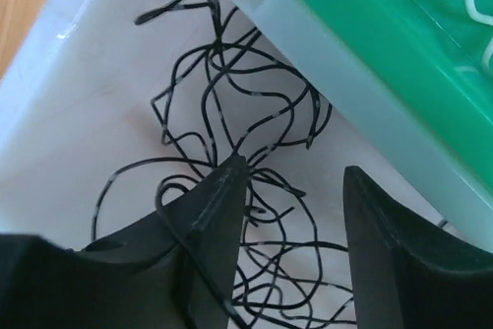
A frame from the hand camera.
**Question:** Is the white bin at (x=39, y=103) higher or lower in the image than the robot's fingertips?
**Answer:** The white bin at (x=39, y=103) is higher in the image.

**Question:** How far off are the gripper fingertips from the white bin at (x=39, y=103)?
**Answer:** Close to 80 mm.

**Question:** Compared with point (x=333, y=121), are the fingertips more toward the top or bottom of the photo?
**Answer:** The fingertips are nearer the bottom of the photo than point (x=333, y=121).

